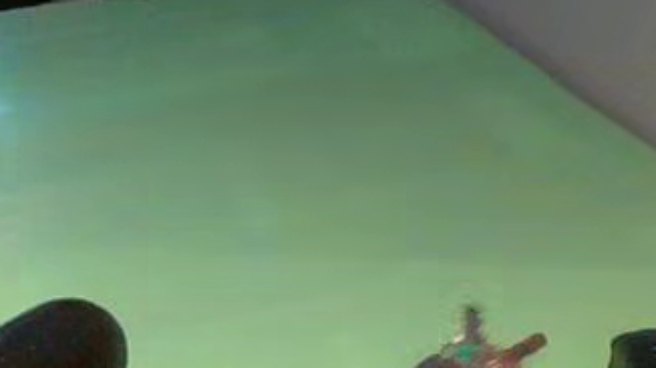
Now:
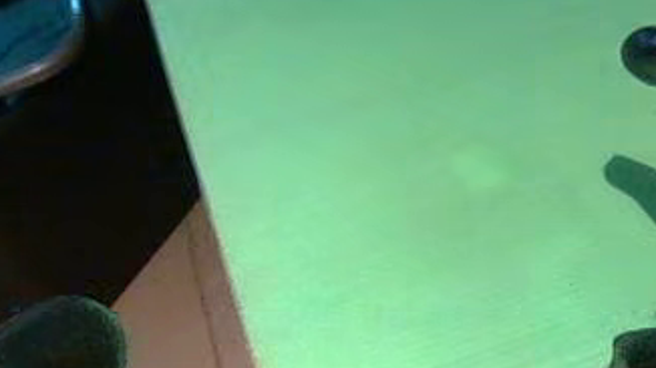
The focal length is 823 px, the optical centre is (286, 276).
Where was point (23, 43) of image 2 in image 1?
out of view
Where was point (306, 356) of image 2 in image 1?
out of view
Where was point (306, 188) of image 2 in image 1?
out of view
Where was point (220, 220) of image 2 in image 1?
out of view
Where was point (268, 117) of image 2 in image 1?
out of view
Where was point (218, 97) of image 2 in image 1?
out of view
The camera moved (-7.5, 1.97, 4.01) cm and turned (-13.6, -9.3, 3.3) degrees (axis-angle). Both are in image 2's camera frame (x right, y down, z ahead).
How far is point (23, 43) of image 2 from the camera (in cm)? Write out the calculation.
Match in image 1: out of view, so can't triangulate
Estimated depth ≈ 86.2 cm
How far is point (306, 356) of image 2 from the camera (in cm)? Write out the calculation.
Match in image 1: out of view, so can't triangulate
Estimated depth ≈ 28.7 cm
